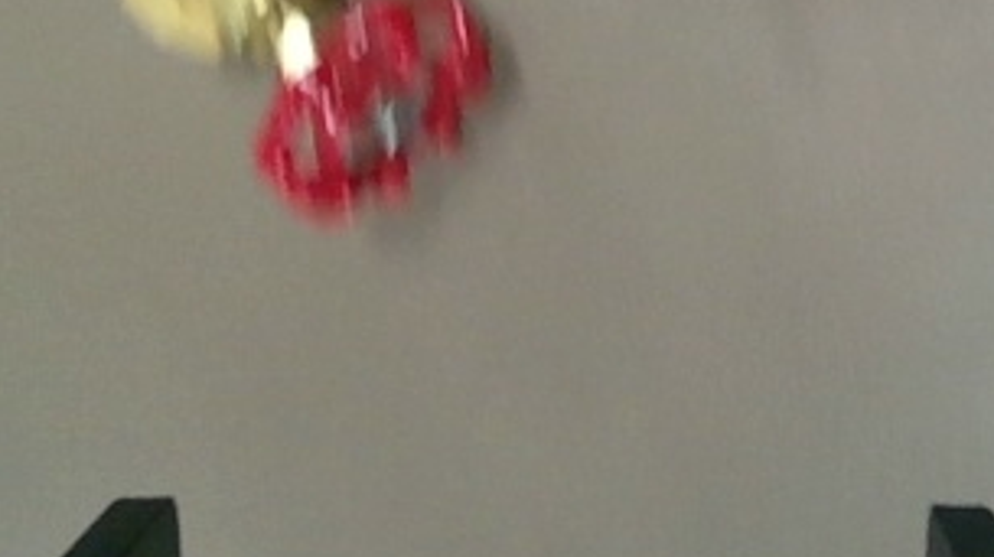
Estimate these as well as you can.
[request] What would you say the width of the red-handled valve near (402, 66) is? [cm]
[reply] 4.8 centimeters
